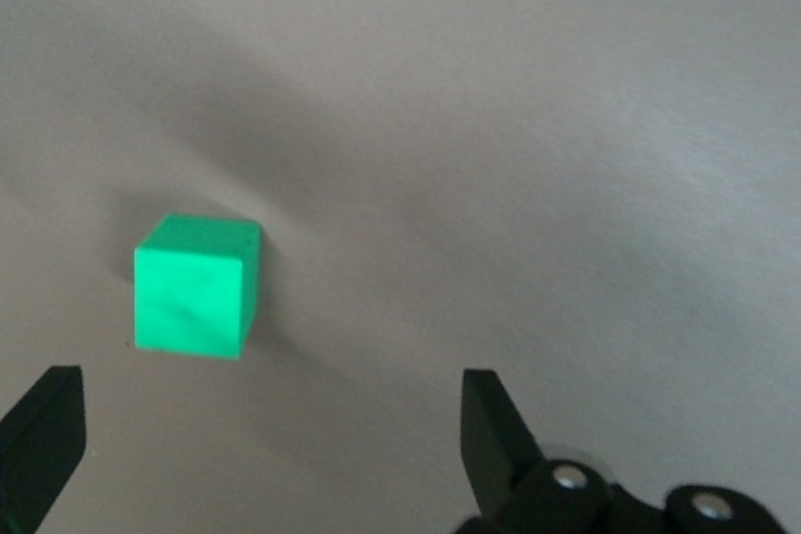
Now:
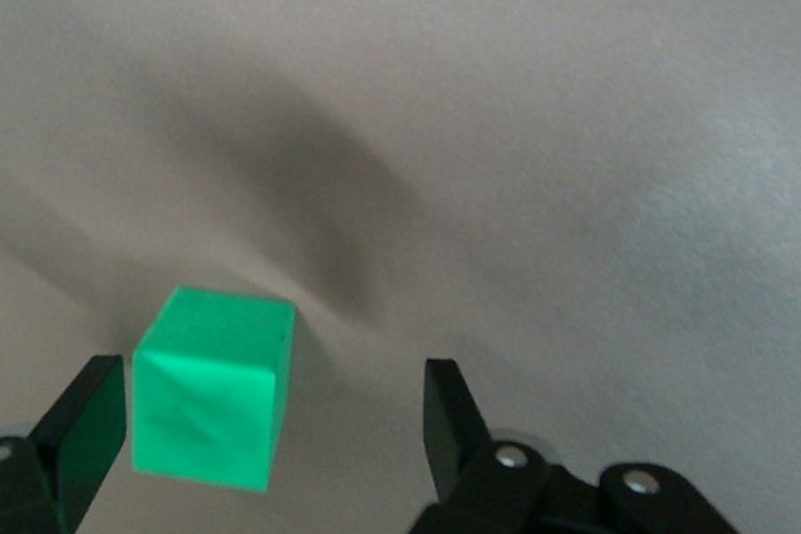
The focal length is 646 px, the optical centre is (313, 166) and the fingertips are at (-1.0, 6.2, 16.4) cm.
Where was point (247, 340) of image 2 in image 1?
[222, 243]
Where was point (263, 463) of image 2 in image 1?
[236, 335]
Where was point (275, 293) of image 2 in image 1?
[245, 216]
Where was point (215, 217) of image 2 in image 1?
[194, 155]
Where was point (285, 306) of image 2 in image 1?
[252, 225]
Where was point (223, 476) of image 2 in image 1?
[203, 347]
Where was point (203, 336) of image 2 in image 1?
[186, 240]
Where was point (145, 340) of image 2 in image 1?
[141, 243]
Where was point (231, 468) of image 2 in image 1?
[210, 340]
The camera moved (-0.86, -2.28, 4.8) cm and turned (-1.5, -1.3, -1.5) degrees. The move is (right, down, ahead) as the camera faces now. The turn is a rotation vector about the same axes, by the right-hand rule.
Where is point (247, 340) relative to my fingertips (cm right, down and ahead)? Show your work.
In image 1: (222, 243)
Lens distortion: small
Without the rotation = (222, 243) rotated by (1.5, 1.3, 1.5) degrees = (235, 223)
Disparity in y = 223 - 340 = -117 px
Pixels from centre = 223 - 166 = 57 px
Depth = (focal length × move down - pixels from centre × move ahead) / disparity = (646 × (-2.28) - 57 × 4.8) / (-117) = (-1472.88 - 273.6) / (-117) = -1746.48 / (-117) = 14.9 cm
Right of the camera = (x - centre x) × depth / focal length = (247 - 313) × 14.9 / 646 = -1.5 cm
Down from the camera = (y - centre y) × depth / focal length = (340 - 166) × 14.9 / 646 = 4.0 cm
From the fingertips = (right, down, depth) - fingertips = (-1.5, 4.0, 14.9) - (-1.0, 6.2, 16.4) = (-0.5, -2.2, -1.5) cm
Between the fingers? no
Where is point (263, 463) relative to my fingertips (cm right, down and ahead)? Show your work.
In image 1: (236, 335)
Lens distortion: small
Without the rotation = (236, 335) rotated by (1.5, 1.3, 1.5) degrees = (247, 315)
Disparity in y = 315 - 463 = -148 px
Pixels from centre = 315 - 166 = 149 px
Depth = (focal length × move down - pixels from centre × move ahead) / disparity = (646 × (-2.28) - 149 × 4.8) / (-148) = (-1472.88 - 715.2) / (-148) = -2188.08 / (-148) = 14.8 cm
Right of the camera = (x - centre x) × depth / focal length = (263 - 313) × 14.8 / 646 = -1.1 cm
Down from the camera = (y - centre y) × depth / focal length = (463 - 166) × 14.8 / 646 = 6.8 cm
From the fingertips = (right, down, depth) - fingertips = (-1.1, 6.8, 14.8) - (-1.0, 6.2, 16.4) = (-0.1, 0.6, -1.6) cm
Between the fingers? yes
